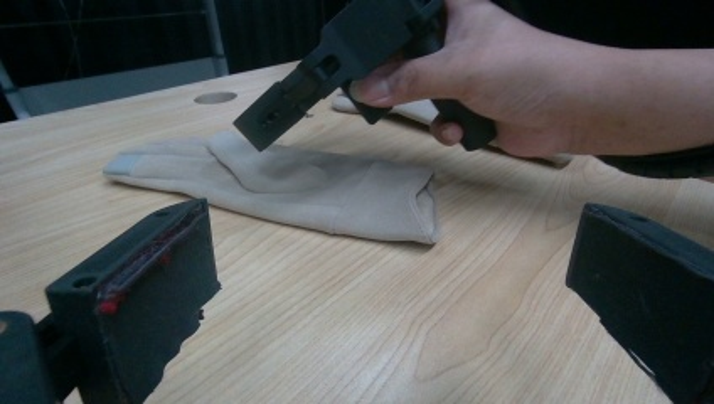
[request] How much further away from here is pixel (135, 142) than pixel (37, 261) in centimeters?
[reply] 13.6cm.
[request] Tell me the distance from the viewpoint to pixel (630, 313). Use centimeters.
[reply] 7.3cm.
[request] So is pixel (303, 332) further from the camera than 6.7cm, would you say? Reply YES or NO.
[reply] YES.
